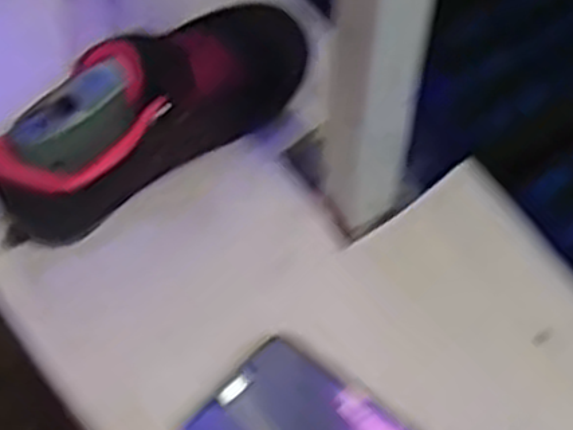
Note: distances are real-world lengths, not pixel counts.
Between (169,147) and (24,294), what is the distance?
110mm

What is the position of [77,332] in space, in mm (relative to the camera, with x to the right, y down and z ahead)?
(-109, 61, 552)

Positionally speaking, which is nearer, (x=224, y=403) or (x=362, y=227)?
(x=224, y=403)

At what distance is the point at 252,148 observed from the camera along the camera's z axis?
0.595m

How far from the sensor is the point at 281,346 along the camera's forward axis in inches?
20.73

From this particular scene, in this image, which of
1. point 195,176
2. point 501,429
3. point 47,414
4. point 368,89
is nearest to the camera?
point 368,89

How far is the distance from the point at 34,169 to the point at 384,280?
18.7 cm

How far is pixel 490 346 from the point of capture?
54.0 cm

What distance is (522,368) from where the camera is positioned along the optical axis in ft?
1.756

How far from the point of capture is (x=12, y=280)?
565mm

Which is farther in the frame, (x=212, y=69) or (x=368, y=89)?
(x=212, y=69)

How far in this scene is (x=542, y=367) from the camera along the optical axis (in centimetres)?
53.5

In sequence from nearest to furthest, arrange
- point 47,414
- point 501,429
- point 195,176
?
point 501,429, point 195,176, point 47,414

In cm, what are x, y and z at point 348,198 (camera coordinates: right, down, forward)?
(3.2, -0.9, 53.9)

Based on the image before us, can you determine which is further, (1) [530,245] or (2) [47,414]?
(2) [47,414]

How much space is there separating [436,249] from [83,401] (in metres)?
0.201

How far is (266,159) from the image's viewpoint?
59.5 cm

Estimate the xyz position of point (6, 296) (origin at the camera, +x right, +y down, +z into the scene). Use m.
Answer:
(-0.148, 0.043, 0.562)

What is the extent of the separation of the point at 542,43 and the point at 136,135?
36.1 cm

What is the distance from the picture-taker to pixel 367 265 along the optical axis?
1.827 feet

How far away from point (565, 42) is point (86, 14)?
0.348 meters

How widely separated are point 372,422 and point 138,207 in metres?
0.175

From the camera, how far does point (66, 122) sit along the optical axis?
0.512m
